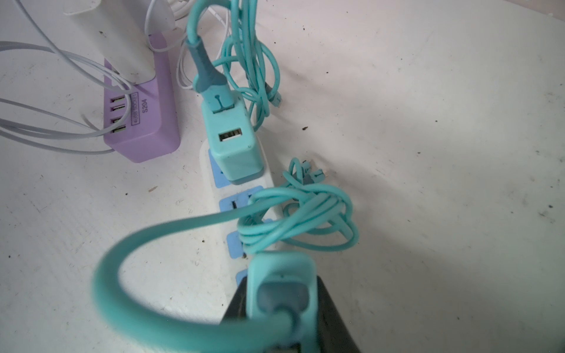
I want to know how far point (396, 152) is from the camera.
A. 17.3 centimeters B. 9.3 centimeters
A. 17.3 centimeters
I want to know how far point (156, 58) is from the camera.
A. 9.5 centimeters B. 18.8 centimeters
B. 18.8 centimeters
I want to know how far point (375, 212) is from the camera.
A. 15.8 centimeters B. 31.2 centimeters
A. 15.8 centimeters
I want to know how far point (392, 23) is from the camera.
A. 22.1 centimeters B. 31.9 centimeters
A. 22.1 centimeters
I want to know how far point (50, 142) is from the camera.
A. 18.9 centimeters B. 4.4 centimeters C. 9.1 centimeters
A. 18.9 centimeters
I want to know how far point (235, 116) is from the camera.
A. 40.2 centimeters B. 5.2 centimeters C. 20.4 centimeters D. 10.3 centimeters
D. 10.3 centimeters
